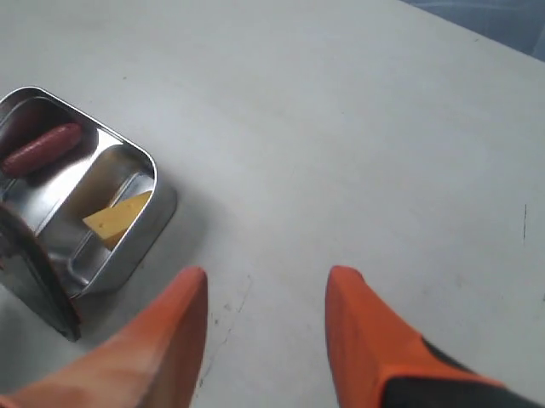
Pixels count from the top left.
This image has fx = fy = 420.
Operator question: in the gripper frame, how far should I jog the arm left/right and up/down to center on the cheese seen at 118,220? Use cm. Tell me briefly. It's 13.4 cm left and 8.9 cm down.
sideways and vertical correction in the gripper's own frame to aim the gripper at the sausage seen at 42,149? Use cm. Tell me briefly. Go 23.6 cm left and 4.6 cm down.
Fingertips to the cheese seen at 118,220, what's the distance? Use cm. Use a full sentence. The cheese seen at 118,220 lies roughly 29.4 cm from the fingertips.
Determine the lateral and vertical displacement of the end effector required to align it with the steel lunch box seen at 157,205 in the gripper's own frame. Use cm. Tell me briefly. The gripper should go 10.1 cm left and 7.9 cm down.
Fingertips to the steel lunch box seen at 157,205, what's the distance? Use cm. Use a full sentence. The steel lunch box seen at 157,205 lies roughly 28.7 cm from the fingertips.
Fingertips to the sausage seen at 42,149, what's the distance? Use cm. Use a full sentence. The sausage seen at 42,149 lies roughly 41.0 cm from the fingertips.
